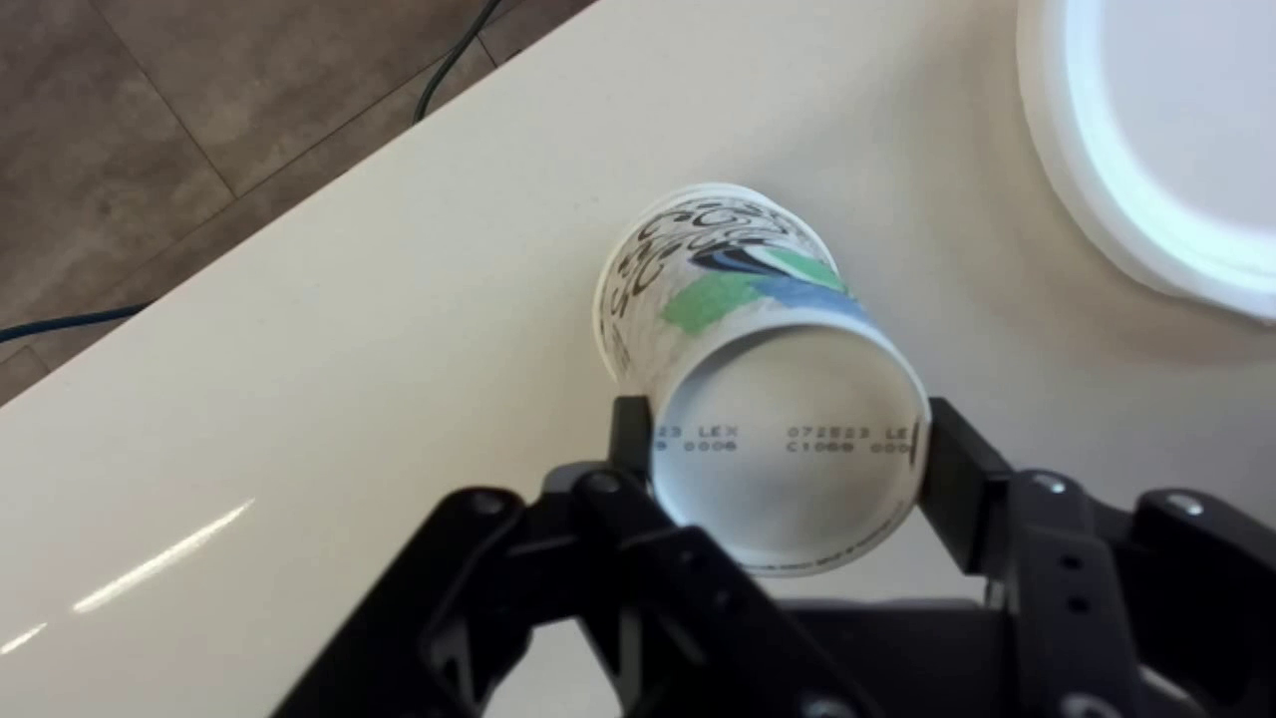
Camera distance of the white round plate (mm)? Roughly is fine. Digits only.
261
